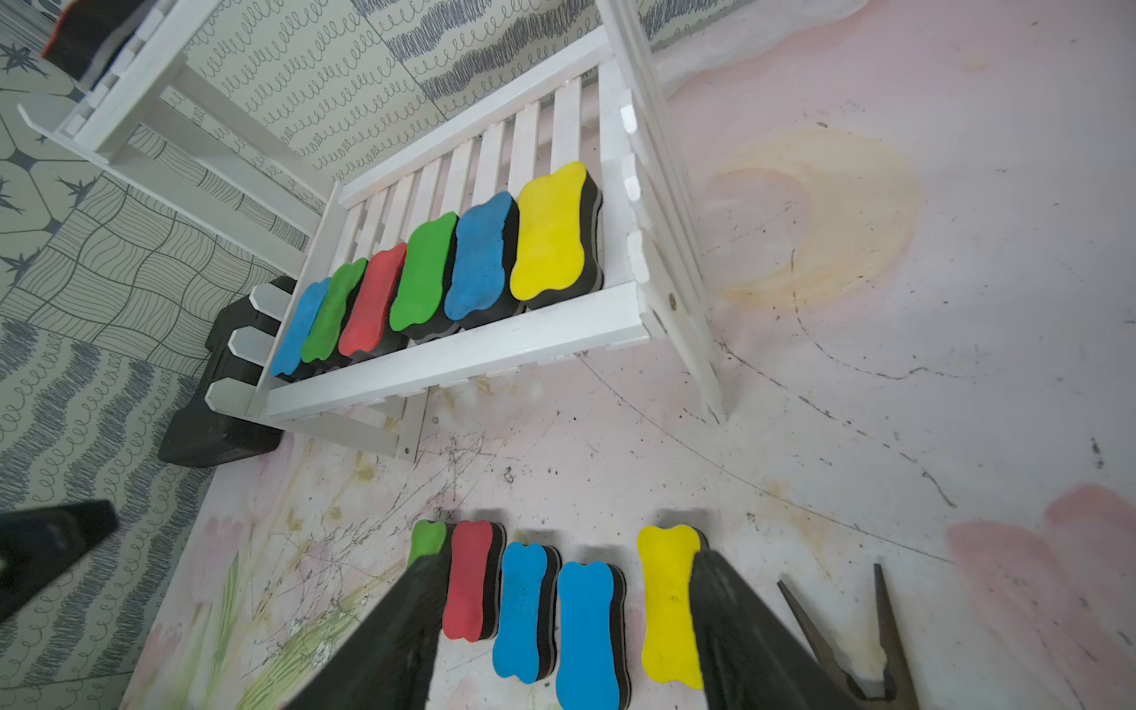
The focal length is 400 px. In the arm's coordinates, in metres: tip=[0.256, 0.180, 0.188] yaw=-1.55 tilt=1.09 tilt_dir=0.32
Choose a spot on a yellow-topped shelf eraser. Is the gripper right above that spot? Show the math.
Yellow-topped shelf eraser: at (668, 548)
Where the gripper would land: (713, 593)
Offset right in the picture ≈ -0.017 m
Offset up in the picture ≈ 0.020 m
Picture right, in the arm's axes = (cos(yaw), sin(yaw)) = (cos(-1.55), sin(-1.55)) = (0.021, -1.000)
Picture up, in the arm's axes = (-sin(yaw), cos(yaw)) = (1.000, 0.021)
Move = offset right · picture right + offset up · picture up = -0.017 · (0.021, -1.000) + 0.020 · (1.000, 0.021) = (0.020, 0.017) m
New position = tip + move = (0.256, 0.180) + (0.020, 0.017) = (0.276, 0.197) m
Length of the move = √(0.020² + 0.017²) = 0.026 m
Lined up (within 0.02 m)? 0.026 ≥ 0.02, so no
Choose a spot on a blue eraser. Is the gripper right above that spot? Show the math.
Blue eraser: at (522, 646)
Where the gripper would land: (713, 593)
Offset right in the picture ≈ -0.117 m
Offset up in the picture ≈ -0.028 m
Picture right, in the arm's axes = (cos(yaw), sin(yaw)) = (cos(-1.55), sin(-1.55)) = (0.021, -1.000)
Picture up, in the arm's axes = (-sin(yaw), cos(yaw)) = (1.000, 0.021)
Move = offset right · picture right + offset up · picture up = -0.117 · (0.021, -1.000) + (-0.028) · (1.000, 0.021) = (-0.030, 0.116) m
New position = tip + move = (0.256, 0.180) + (-0.030, 0.116) = (0.226, 0.296) m
Length of the move = √((-0.030)² + 0.116²) = 0.120 m
Lined up (within 0.02 m)? 0.120 ≥ 0.02, so no
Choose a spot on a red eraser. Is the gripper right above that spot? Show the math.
Red eraser: at (479, 538)
Where the gripper would land: (713, 593)
Offset right in the picture ≈ -0.157 m
Offset up in the picture ≈ 0.032 m
Picture right, in the arm's axes = (cos(yaw), sin(yaw)) = (cos(-1.55), sin(-1.55)) = (0.021, -1.000)
Picture up, in the arm's axes = (-sin(yaw), cos(yaw)) = (1.000, 0.021)
Move = offset right · picture right + offset up · picture up = -0.157 · (0.021, -1.000) + 0.032 · (1.000, 0.021) = (0.029, 0.158) m
New position = tip + move = (0.256, 0.180) + (0.029, 0.158) = (0.285, 0.338) m
Length of the move = √(0.029² + 0.158²) = 0.161 m
Lined up (within 0.02 m)? 0.161 ≥ 0.02, so no
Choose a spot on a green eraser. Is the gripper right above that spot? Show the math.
Green eraser: at (428, 538)
Where the gripper would land: (713, 593)
Offset right in the picture ≈ -0.208 m
Offset up in the picture ≈ 0.034 m
Picture right, in the arm's axes = (cos(yaw), sin(yaw)) = (cos(-1.55), sin(-1.55)) = (0.021, -1.000)
Picture up, in the arm's axes = (-sin(yaw), cos(yaw)) = (1.000, 0.021)
Move = offset right · picture right + offset up · picture up = -0.208 · (0.021, -1.000) + 0.034 · (1.000, 0.021) = (0.030, 0.209) m
New position = tip + move = (0.256, 0.180) + (0.030, 0.209) = (0.286, 0.389) m
Length of the move = √(0.030² + 0.209²) = 0.211 m
Lined up (within 0.02 m)? 0.211 ≥ 0.02, so no
